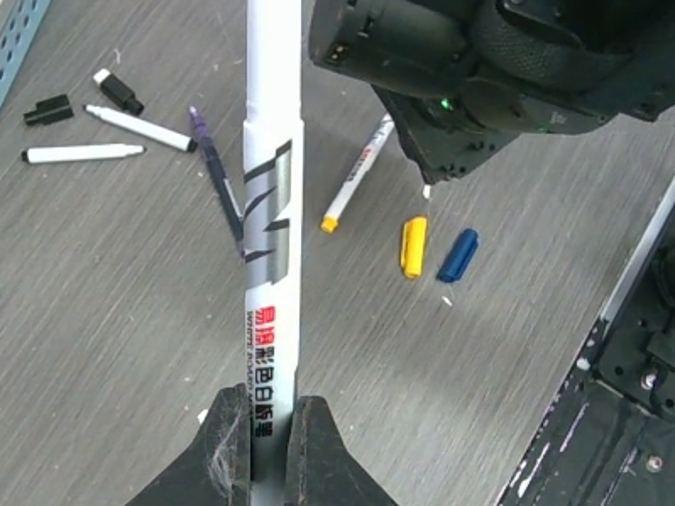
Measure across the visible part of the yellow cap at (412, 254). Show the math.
True size ≈ 4.4 cm
Edges: (410, 278), (416, 216)
Size in pixels = √((416 - 410)² + (278 - 216)²) = 62 px
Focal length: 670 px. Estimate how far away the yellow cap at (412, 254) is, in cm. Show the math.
Depth = focal length · true size / size in pixels = 670 · 4.4 / 62 = 47.5 cm
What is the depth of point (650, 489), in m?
0.435
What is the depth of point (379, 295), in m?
0.457
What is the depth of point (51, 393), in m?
0.427
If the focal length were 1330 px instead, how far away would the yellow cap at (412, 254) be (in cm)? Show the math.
Depth = focal length · true size / size in pixels = 1330 · 4.4 / 62 = 94.4 cm
